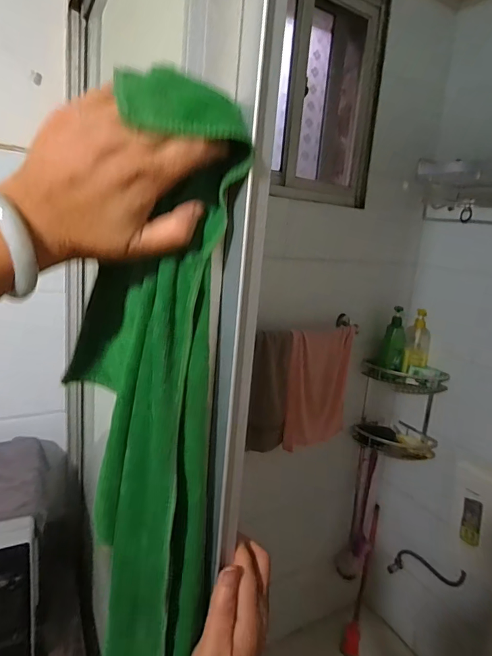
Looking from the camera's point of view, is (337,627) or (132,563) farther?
(337,627)

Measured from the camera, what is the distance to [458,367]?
1464mm

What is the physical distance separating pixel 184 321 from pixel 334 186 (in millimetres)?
1208

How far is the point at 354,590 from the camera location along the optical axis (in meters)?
1.533

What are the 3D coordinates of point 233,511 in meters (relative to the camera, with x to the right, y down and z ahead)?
(-0.011, 0.160, 0.364)

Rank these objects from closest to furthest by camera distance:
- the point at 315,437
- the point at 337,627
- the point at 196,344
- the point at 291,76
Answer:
1. the point at 196,344
2. the point at 291,76
3. the point at 315,437
4. the point at 337,627

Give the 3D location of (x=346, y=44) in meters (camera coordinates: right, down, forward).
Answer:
(0.330, -0.932, 1.241)

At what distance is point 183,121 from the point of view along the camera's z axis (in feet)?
0.799

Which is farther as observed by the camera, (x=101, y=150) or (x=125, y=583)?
(x=125, y=583)

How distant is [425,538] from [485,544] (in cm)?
26.2

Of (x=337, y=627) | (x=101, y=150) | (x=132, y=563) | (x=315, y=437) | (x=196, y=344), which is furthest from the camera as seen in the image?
(x=337, y=627)

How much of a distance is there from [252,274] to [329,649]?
168.7cm

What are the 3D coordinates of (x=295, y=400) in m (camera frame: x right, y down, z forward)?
(0.154, 0.215, 1.232)

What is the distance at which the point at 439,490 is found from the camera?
1333 mm

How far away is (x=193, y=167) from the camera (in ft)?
0.857

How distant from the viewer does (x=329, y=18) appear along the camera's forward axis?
3.643 ft

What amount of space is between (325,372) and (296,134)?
73.4cm

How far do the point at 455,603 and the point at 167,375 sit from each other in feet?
4.899

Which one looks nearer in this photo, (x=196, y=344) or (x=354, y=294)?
(x=196, y=344)

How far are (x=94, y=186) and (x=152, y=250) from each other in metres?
0.054

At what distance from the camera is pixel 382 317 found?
1445 millimetres

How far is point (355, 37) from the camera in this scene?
3.987 ft

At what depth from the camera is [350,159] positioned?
4.302 ft
